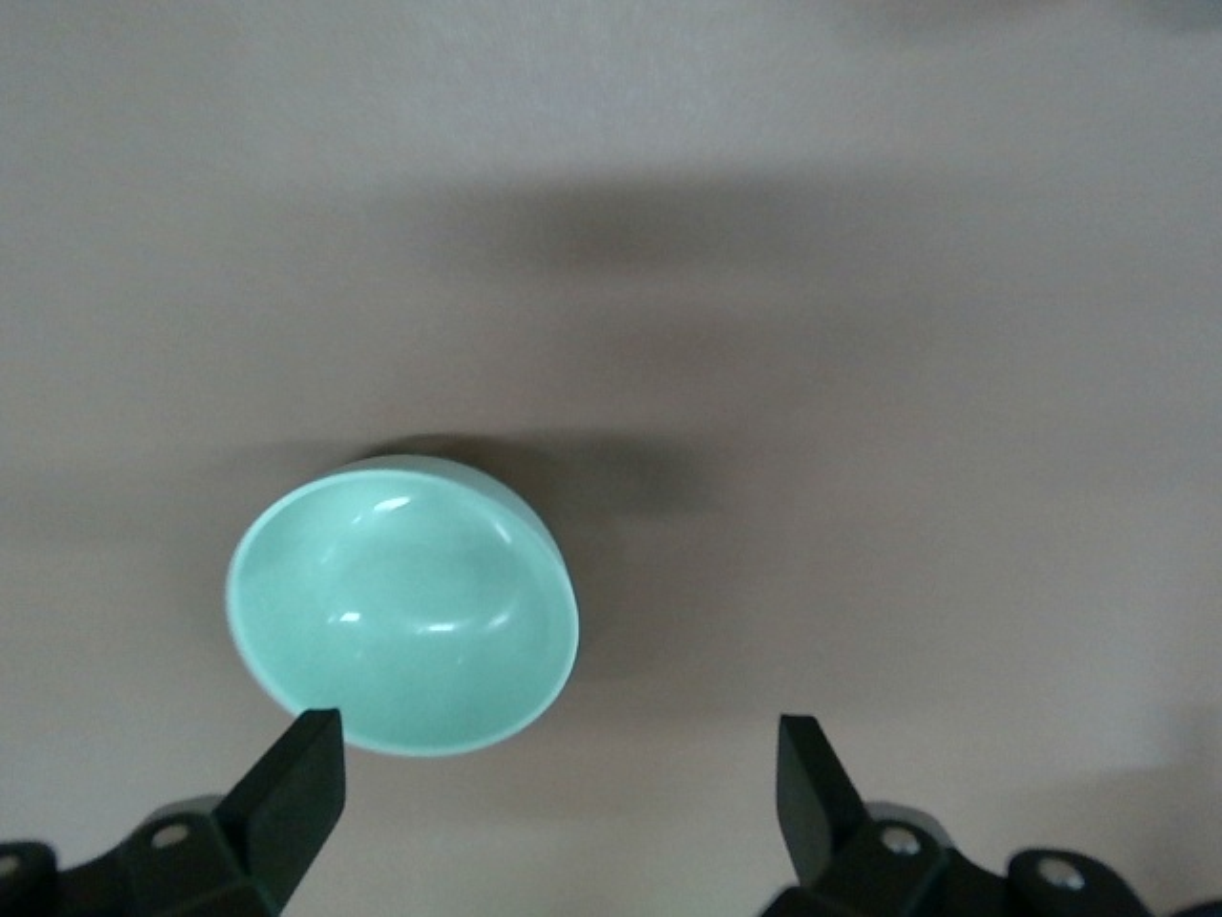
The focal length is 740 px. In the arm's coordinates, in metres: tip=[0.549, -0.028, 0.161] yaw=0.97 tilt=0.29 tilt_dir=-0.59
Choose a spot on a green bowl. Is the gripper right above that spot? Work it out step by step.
Green bowl: at (401, 591)
Spot straight below the gripper: (584, 448)
Error right in the image: about -0.084 m
Error up in the image: about -0.066 m
Image right, in the arm's axes = (cos(yaw), sin(yaw)) = (cos(0.97), sin(0.97)) = (0.565, 0.825)
Image up, in the arm's axes = (-sin(yaw), cos(yaw)) = (-0.825, 0.565)
Move = error right * image right + error up * image up = -0.084 * (0.565, 0.825) + (-0.066) * (-0.825, 0.565) = (0.007, -0.107) m
Goal = tip + move = (0.549, -0.028) + (0.007, -0.107) = (0.556, -0.135) m
Distance to move = sqrt(0.007^2 + (-0.107)^2) = 0.107 m
Lined up (within 0.02 m)? 0.107 >= 0.02, so no
